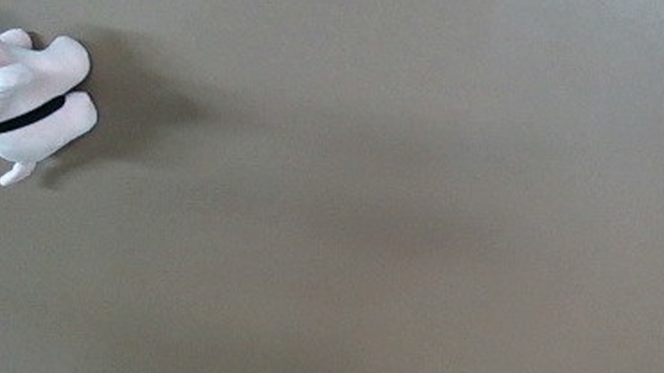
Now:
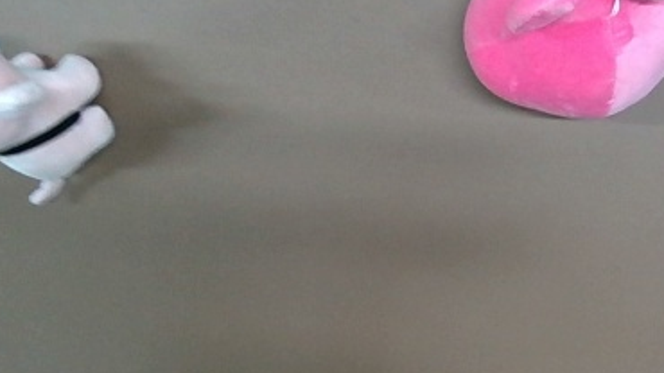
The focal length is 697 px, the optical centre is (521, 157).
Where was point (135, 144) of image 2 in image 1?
[118, 134]
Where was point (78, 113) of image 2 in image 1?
[62, 98]
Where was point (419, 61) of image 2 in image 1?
[422, 88]
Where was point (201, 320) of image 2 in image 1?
[163, 322]
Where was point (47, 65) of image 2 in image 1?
[36, 44]
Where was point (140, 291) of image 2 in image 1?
[102, 285]
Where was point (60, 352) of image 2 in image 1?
[7, 339]
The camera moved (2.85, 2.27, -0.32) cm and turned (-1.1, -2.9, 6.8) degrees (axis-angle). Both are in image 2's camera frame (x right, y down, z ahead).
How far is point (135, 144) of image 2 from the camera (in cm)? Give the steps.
In image 1: (118, 134)
Lens distortion: small
Corrected for the turn = (118, 134) rotated by (1.1, 2.9, -6.8) degrees = (163, 166)
Disparity in x = 163 - 135 = 28 px
Pixels from centre = 163 - 521 = -358 px
Depth = (focal length * move right - pixels from centre * move ahead) / disparity = (697 * 2.85 - (-358) * (-0.32)) / 28 = (1986.45 - 114.56) / 28 = 1871.89 / 28 = 66.9 cm
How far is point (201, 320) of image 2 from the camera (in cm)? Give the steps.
In image 1: (163, 322)
Lens distortion: small
Corrected for the turn = (163, 322) rotated by (1.1, 2.9, -6.8) degrees = (228, 342)
Disparity in x = 228 - 201 = 27 px
Pixels from centre = 228 - 521 = -293 px
Depth = (focal length * move right - pixels from centre * move ahead) / disparity = (697 * 2.85 - (-293) * (-0.32)) / 27 = (1986.45 - 93.76) / 27 = 1892.69 / 27 = 70.1 cm
